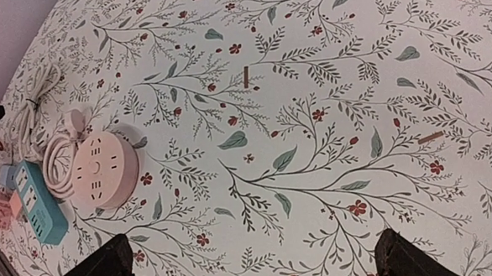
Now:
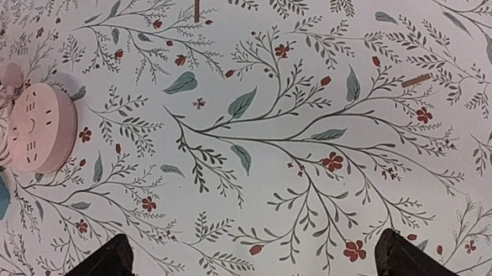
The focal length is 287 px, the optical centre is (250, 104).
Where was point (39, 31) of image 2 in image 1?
[99, 82]
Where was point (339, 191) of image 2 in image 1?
[363, 232]
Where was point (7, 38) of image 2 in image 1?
[66, 84]
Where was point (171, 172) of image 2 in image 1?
[223, 214]
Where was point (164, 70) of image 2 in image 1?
[219, 128]
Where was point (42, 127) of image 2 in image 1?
[107, 170]
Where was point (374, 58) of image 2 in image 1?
[394, 119]
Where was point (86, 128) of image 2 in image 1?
[148, 173]
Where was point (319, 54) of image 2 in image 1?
[349, 117]
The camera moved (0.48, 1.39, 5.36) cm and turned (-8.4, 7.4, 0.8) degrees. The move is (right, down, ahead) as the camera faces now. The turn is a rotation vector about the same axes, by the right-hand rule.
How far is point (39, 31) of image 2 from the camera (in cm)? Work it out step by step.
Match in image 1: (99, 82)
Lens distortion: too large to triangulate
Estimated depth ≈ 32.9 cm
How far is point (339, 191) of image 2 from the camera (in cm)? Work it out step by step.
Match in image 1: (363, 232)
Lens distortion: too large to triangulate
Estimated depth ≈ 21.2 cm
